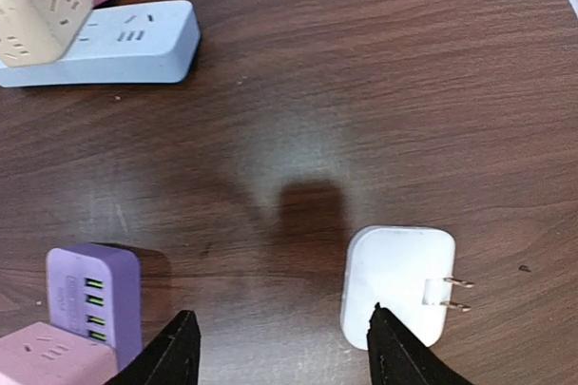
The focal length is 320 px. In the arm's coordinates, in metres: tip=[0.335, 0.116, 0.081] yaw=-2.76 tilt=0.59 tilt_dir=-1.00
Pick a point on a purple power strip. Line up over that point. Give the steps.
Purple power strip: pixel (93, 279)
Where the gripper would land: (300, 280)
Offset right in the image ≈ -0.105 m
Offset up in the image ≈ -0.001 m
Image right, in the arm's axes = (cos(yaw), sin(yaw)) = (cos(-2.76), sin(-2.76)) = (-0.928, -0.372)
Image up, in the arm's axes = (-sin(yaw), cos(yaw)) = (0.372, -0.928)
Move = offset right × image right + offset up × image up = -0.105 × (-0.928, -0.372) + (-0.001) × (0.372, -0.928) = (0.097, 0.040) m
Goal = tip + move = (0.335, 0.116) + (0.097, 0.040) = (0.432, 0.156) m
Length of the move = √(0.097² + 0.040²) = 0.105 m
Already lined up (within 0.02 m)? 0.105 ≥ 0.02, so no
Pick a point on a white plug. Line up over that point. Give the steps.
White plug: pixel (399, 267)
Where the gripper would land: (300, 280)
Offset right in the image ≈ 0.049 m
Offset up in the image ≈ 0.007 m
Image right, in the arm's axes = (cos(yaw), sin(yaw)) = (cos(-2.76), sin(-2.76)) = (-0.928, -0.372)
Image up, in the arm's axes = (-sin(yaw), cos(yaw)) = (0.372, -0.928)
Move = offset right × image right + offset up × image up = 0.049 × (-0.928, -0.372) + 0.007 × (0.372, -0.928) = (-0.043, -0.025) m
Goal = tip + move = (0.335, 0.116) + (-0.043, -0.025) = (0.292, 0.091) m
Length of the move = √((-0.043)² + (-0.025)²) = 0.050 m
Already lined up (within 0.02 m)? 0.050 ≥ 0.02, so no
